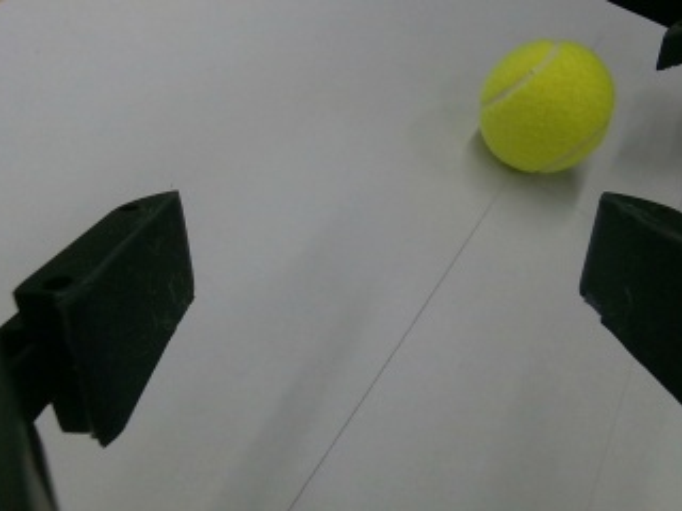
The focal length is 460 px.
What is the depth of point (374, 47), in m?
0.305
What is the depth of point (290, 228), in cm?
21.7
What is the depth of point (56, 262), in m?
0.070
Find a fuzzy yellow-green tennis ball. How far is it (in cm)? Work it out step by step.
Position in the image: (548, 94)
Edge pixels: (480, 106), (612, 106)
Apparent size = 612 - 480 = 132 px
Real size ≈ 6.2 cm
Depth = focal length × real size / apparent size = 460 × 6.2 / 132 = 21.6 cm
